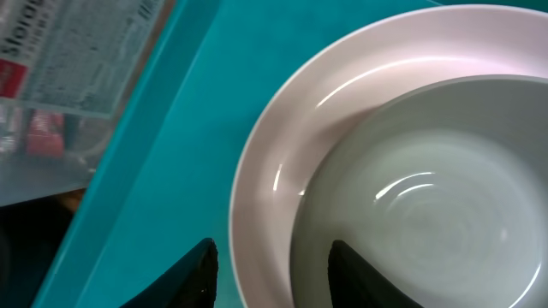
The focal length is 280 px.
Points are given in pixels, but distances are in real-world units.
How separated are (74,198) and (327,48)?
0.173m

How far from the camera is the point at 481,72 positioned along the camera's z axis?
0.390ft

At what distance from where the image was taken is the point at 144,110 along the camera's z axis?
0.497 ft

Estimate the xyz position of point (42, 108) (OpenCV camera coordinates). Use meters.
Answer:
(-0.087, -0.017, 0.104)

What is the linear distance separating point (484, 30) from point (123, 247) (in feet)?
0.695

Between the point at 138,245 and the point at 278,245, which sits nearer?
the point at 278,245

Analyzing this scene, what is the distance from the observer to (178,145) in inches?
6.23

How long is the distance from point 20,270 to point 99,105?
94mm

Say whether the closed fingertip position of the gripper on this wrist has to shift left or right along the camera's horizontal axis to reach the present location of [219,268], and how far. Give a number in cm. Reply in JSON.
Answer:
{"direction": "left", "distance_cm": 2.8}

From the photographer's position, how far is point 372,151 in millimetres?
117

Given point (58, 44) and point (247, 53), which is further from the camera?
point (247, 53)

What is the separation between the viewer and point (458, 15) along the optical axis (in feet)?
0.367

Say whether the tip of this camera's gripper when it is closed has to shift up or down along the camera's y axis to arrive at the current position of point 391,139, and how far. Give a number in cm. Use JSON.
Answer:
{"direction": "up", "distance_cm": 4.0}

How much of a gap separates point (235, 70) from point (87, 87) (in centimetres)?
7.0

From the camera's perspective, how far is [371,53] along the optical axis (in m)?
0.122

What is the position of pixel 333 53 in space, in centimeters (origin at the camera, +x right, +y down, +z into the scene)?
(2.7, -4.3, 12.1)

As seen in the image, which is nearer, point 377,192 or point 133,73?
point 377,192

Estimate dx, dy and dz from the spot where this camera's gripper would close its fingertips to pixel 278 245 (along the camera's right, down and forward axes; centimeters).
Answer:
(0.4, 1.1, 4.2)

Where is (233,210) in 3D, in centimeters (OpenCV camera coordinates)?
(-1.7, 2.6, 12.7)

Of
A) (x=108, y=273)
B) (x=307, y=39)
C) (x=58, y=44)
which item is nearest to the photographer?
(x=58, y=44)

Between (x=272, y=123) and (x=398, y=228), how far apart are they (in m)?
0.071

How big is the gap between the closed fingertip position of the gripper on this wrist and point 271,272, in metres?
0.047

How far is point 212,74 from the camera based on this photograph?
15.5cm

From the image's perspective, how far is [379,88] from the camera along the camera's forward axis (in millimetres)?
127

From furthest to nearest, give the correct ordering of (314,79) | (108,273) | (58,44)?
(108,273) → (314,79) → (58,44)

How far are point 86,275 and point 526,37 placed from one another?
0.251 m

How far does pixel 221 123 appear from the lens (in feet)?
0.504
